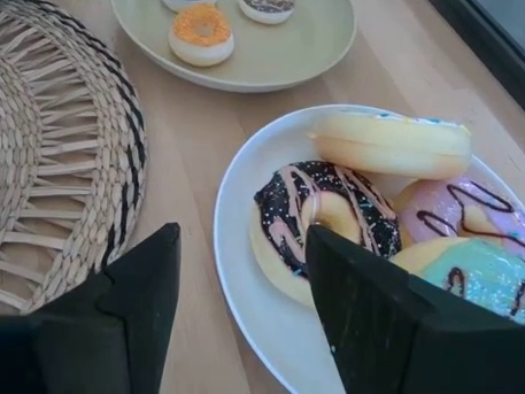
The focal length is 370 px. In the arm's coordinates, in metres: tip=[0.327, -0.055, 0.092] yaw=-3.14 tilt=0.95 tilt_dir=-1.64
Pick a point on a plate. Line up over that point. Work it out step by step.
Plate: pixel (280, 326)
Going straight down, the gripper lands at: (209, 329)
Offset right in the image ≈ 0.036 m
Offset up in the image ≈ 0.000 m
Image right, in the arm's axes = (cos(yaw), sin(yaw)) = (cos(-3.14), sin(-3.14)) = (-1.000, -0.002)
Image up, in the arm's axes = (-sin(yaw), cos(yaw)) = (0.002, -1.000)
Move = offset right · image right + offset up · image up = 0.036 · (-1.000, -0.002) + 0.000 · (0.002, -1.000) = (-0.036, 0.000) m
Target = tip + move = (0.327, -0.055) + (-0.036, 0.000) = (0.291, -0.055) m
Length of the move = √((-0.036)² + 0.000²) = 0.036 m
Lined up to begin with (within 0.02 m)? 0.036 ≥ 0.02, so no
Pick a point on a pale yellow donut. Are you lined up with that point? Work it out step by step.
Pale yellow donut: pixel (387, 145)
Going straight down, the gripper lands at: (209, 329)
Offset right in the image ≈ 0.083 m
Offset up in the image ≈ 0.075 m
Image right, in the arm's axes = (cos(yaw), sin(yaw)) = (cos(-3.14), sin(-3.14)) = (-1.000, -0.002)
Image up, in the arm's axes = (-sin(yaw), cos(yaw)) = (0.002, -1.000)
Move = offset right · image right + offset up · image up = 0.083 · (-1.000, -0.002) + 0.075 · (0.002, -1.000) = (-0.083, -0.075) m
Target = tip + move = (0.327, -0.055) + (-0.083, -0.075) = (0.244, -0.130) m
Length of the move = √((-0.083)² + (-0.075)²) = 0.112 m
Lined up (within 0.02 m)? 0.112 ≥ 0.02, so no
